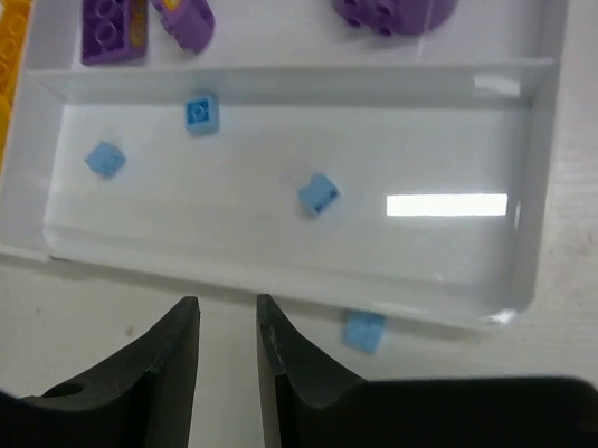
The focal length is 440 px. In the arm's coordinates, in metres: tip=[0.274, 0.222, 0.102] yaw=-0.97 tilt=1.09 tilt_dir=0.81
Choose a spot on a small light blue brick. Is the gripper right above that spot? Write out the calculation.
Small light blue brick: pixel (201, 110)
Where the gripper would land: (290, 311)
Error right in the picture ≈ -0.040 m
Error up in the picture ≈ 0.106 m
Picture right, in the arm's axes = (cos(yaw), sin(yaw)) = (cos(-0.97), sin(-0.97)) = (0.565, -0.825)
Picture up, in the arm's axes = (-sin(yaw), cos(yaw)) = (0.825, 0.565)
Move = error right × picture right + error up × picture up = -0.040 × (0.565, -0.825) + 0.106 × (0.825, 0.565) = (0.065, 0.093) m
New position = tip + move = (0.274, 0.222) + (0.065, 0.093) = (0.339, 0.315) m
Distance to move = √(0.065² + 0.093²) = 0.113 m
Lined up (within 0.02 m)? 0.113 ≥ 0.02, so no
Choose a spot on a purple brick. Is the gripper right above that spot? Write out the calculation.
Purple brick: pixel (392, 5)
Where the gripper would land: (290, 311)
Error right in the picture ≈ 0.059 m
Error up in the picture ≈ 0.128 m
Picture right, in the arm's axes = (cos(yaw), sin(yaw)) = (cos(-0.97), sin(-0.97)) = (0.565, -0.825)
Picture up, in the arm's axes = (-sin(yaw), cos(yaw)) = (0.825, 0.565)
Move = error right × picture right + error up × picture up = 0.059 × (0.565, -0.825) + 0.128 × (0.825, 0.565) = (0.139, 0.024) m
New position = tip + move = (0.274, 0.222) + (0.139, 0.024) = (0.413, 0.246) m
Distance to move = √(0.139² + 0.024²) = 0.141 m
Lined up (within 0.02 m)? 0.141 ≥ 0.02, so no
